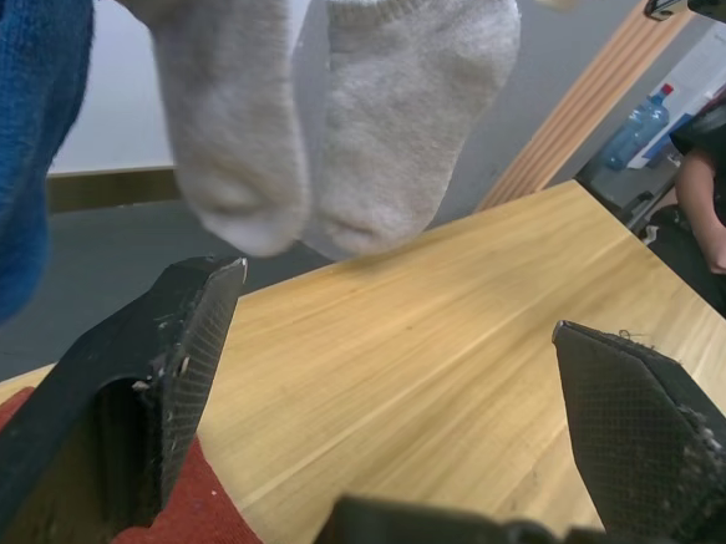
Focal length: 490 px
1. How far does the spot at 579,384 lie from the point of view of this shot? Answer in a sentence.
Seen from the camera, the spot at 579,384 lies at a depth of 3.7 inches.
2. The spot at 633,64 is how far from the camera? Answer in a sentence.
In this image, the depth of the spot at 633,64 is roughly 17.1 inches.
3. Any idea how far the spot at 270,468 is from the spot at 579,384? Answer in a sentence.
Going straight from the spot at 270,468 to the spot at 579,384 covers 7.7 inches.
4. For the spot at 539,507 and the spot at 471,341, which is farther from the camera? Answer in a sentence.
Between the spot at 539,507 and the spot at 471,341, the greater distance from the camera belongs to the spot at 471,341.
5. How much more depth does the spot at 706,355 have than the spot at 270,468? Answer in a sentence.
The depth offset of the spot at 706,355 relative to the spot at 270,468 is 7.4 inches.
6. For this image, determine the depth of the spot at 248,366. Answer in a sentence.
The spot at 248,366 has a depth from the camera of 11.6 inches.
